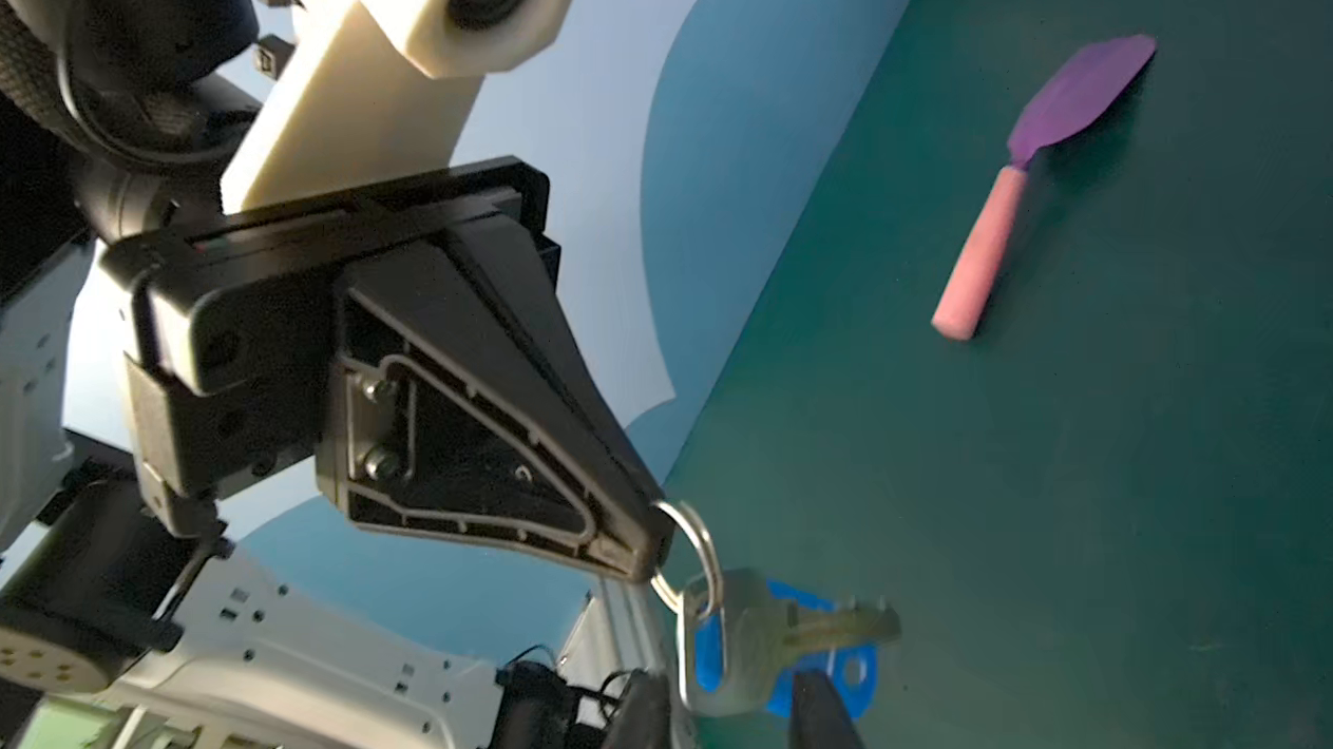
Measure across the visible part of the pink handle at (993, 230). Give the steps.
Actual size ≈ 10.4 cm
Edge pixels: (948, 337), (1019, 169)
Size in pixels = √((1019 - 948)² + (337 - 169)²) = 182 px
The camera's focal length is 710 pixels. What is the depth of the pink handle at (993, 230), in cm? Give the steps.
Depth = focal length · actual size / size in pixels = 710 · 10.4 / 182 = 40.6 cm
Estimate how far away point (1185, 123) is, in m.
0.368
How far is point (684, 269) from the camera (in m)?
0.783
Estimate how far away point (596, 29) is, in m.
0.731
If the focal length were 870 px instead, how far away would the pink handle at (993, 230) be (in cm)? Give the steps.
Depth = focal length · actual size / size in pixels = 870 · 10.4 / 182 = 49.7 cm
